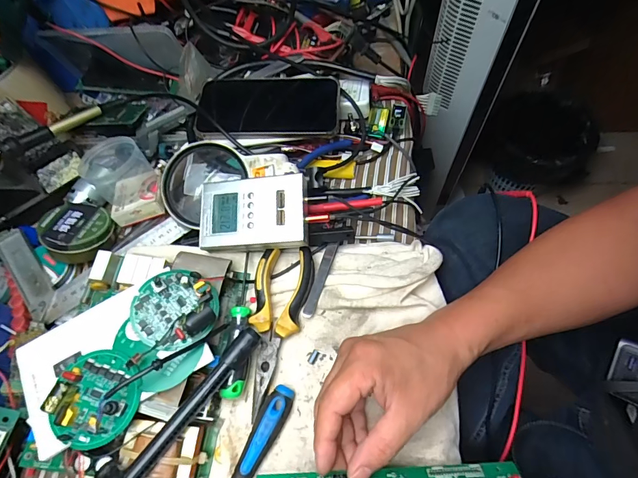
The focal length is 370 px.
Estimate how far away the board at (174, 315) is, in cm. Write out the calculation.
Edge pixels: (130, 309), (219, 309)
True size across the line of sight ≈ 7.8 cm
Apparent size = 219 - 130 = 89 px
Distance = focal length * true size / apparent size = 370 * 7.8 / 89 = 32.4 cm
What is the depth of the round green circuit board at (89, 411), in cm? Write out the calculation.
Edge pixels: (121, 354), (66, 445)
True size across the line of sight ≈ 8.2 cm
Apparent size = sqrt((121 - 66)^2 + (445 - 354)^2) = 106 px
Distance = focal length * true size / apparent size = 370 * 8.2 / 106 = 28.6 cm
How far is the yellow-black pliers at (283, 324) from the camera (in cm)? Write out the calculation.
Edge pixels: (259, 263), (254, 422)
True size across the line of sight ≈ 14.7 cm
Apparent size = sqrt((259 - 254)^2 + (422 - 263)^2) = 159 px
Distance = focal length * true size / apparent size = 370 * 14.7 / 159 = 34.2 cm
